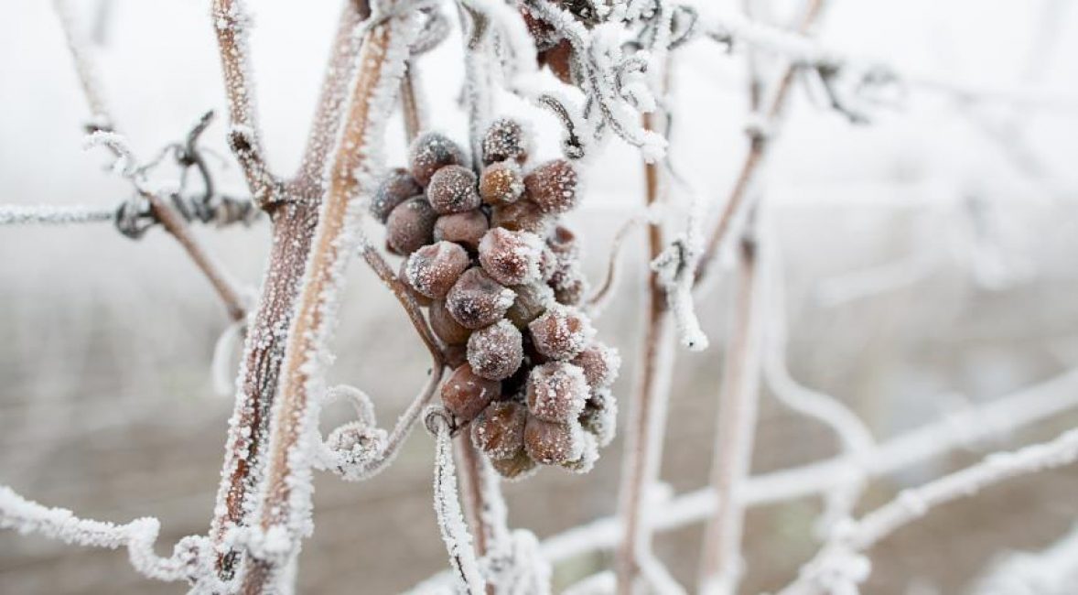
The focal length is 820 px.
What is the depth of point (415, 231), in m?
0.190
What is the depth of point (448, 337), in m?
0.187
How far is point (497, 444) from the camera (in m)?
0.180
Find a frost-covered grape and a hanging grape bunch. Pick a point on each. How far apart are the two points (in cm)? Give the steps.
Frost-covered grape: pixel (478, 299), depth ≈ 17.6 cm
Hanging grape bunch: pixel (502, 297), depth ≈ 17.7 cm
Gap across the image ≈ 0.5 cm
Depth gap = 17.7 − 17.6 = 0.1 cm
Total distance = √(gap across the image² + depth gap²) = √(0.5² + 0.1²) = 0.5 cm
